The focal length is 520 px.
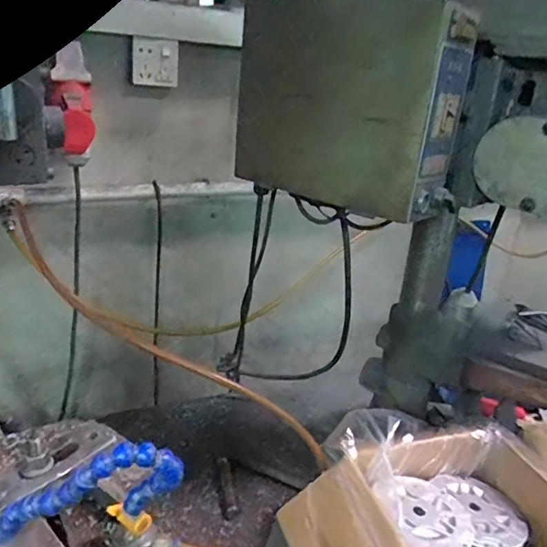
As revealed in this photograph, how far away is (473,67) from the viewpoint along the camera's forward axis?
66.7cm

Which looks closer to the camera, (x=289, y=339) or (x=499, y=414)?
(x=499, y=414)

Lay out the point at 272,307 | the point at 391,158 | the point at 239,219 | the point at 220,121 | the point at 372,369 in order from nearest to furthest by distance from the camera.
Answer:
the point at 391,158 < the point at 372,369 < the point at 220,121 < the point at 239,219 < the point at 272,307

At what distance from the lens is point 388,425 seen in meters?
0.74

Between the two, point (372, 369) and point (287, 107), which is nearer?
point (287, 107)

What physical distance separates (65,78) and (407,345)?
76.5 cm

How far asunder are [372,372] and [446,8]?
638 millimetres

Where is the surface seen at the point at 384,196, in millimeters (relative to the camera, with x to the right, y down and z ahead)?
(144, -100, 674)

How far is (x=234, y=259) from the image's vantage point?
1.26 meters

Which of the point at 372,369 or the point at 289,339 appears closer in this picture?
the point at 372,369

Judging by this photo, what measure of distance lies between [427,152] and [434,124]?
34 mm

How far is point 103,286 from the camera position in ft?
3.81

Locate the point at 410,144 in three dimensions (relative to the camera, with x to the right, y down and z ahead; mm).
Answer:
(168, -159, 638)

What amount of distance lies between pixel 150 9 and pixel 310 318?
829 mm

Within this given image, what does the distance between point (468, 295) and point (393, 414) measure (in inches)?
13.73

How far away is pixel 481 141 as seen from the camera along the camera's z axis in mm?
714

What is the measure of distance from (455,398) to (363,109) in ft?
2.15

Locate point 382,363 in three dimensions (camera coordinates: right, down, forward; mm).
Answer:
(203, 168, 971)

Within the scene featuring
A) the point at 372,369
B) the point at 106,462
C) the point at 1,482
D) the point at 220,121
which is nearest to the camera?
the point at 106,462

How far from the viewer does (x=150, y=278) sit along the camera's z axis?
119.1cm

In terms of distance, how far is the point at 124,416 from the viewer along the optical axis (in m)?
1.11

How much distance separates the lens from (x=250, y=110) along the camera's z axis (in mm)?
751

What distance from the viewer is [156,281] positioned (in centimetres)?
119.9
